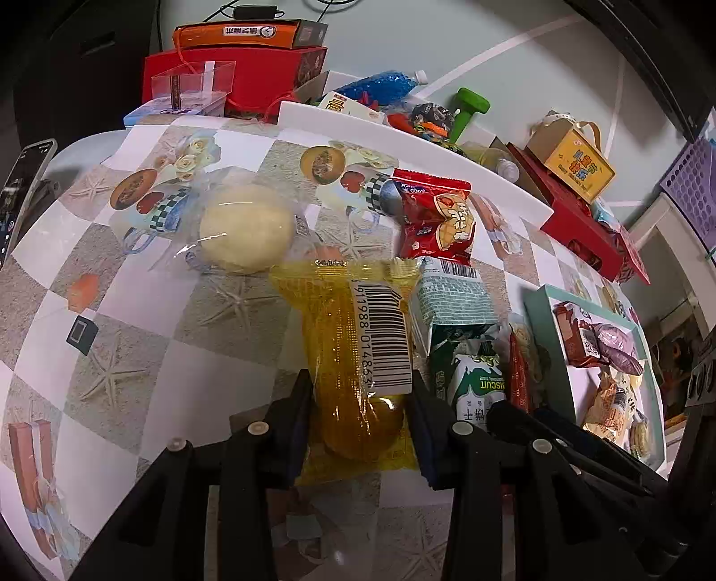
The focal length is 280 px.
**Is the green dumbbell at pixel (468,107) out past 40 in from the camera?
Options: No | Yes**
No

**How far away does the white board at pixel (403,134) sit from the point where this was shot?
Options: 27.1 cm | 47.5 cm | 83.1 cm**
27.1 cm

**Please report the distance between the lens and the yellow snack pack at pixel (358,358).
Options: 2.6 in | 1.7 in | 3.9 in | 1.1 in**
3.9 in

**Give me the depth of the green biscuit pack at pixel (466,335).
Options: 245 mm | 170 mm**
170 mm

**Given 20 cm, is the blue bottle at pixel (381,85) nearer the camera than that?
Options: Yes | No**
No

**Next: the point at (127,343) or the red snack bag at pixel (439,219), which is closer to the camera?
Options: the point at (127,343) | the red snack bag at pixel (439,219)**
the point at (127,343)

